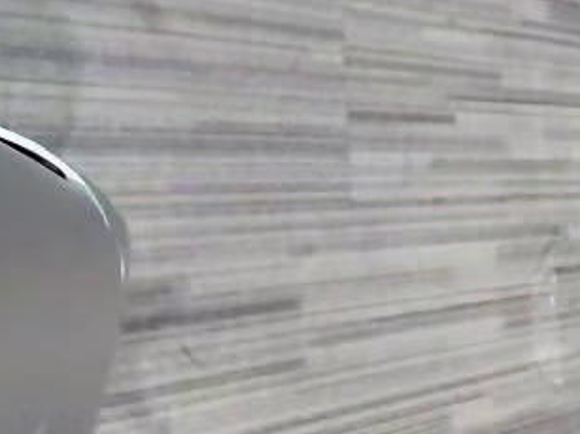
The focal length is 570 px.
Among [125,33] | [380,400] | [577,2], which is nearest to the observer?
[125,33]

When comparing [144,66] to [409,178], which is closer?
[144,66]

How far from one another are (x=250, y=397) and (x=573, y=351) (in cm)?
53.7

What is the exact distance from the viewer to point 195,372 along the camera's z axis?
2.055ft

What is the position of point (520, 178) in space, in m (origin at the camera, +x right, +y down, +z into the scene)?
(0.354, -0.061, 0.851)

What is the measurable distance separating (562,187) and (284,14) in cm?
53.6

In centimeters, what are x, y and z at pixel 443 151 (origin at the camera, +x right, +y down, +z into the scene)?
(21.6, -9.3, 78.3)

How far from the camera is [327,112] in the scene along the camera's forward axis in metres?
0.70

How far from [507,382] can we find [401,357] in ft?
0.63

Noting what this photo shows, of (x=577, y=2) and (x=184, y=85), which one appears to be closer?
(x=184, y=85)

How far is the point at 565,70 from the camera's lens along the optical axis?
90.8 cm

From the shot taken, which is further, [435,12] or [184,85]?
[435,12]

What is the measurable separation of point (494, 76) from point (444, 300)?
1.137 feet

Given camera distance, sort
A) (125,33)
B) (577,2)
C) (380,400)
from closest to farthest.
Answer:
(125,33)
(380,400)
(577,2)

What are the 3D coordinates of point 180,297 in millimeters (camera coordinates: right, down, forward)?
(-113, 81, 620)

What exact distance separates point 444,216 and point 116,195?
1.426ft

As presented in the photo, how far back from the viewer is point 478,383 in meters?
0.80

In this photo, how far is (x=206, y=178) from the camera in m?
0.63

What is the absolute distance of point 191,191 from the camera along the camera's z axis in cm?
62.5

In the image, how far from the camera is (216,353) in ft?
2.09

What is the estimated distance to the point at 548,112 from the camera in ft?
2.91

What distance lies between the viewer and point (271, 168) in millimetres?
667

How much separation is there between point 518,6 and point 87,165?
69.6 cm
